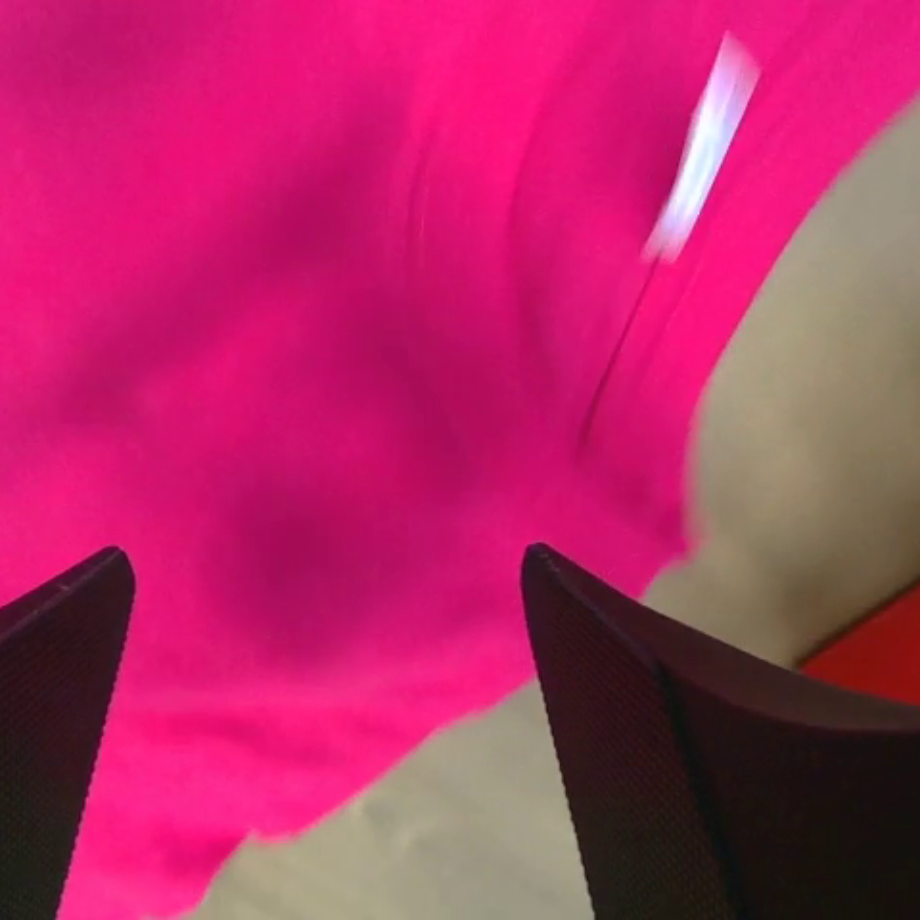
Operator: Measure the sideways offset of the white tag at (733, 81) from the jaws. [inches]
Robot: 3.2 inches right.
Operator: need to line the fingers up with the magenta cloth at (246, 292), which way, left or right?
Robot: Left.
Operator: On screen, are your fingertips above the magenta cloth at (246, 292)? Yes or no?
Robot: No.
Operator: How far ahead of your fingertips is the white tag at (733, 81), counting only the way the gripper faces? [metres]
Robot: 0.069 metres.
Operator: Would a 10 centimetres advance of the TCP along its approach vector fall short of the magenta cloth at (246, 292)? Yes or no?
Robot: No.
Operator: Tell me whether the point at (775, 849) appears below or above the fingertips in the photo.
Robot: Below.
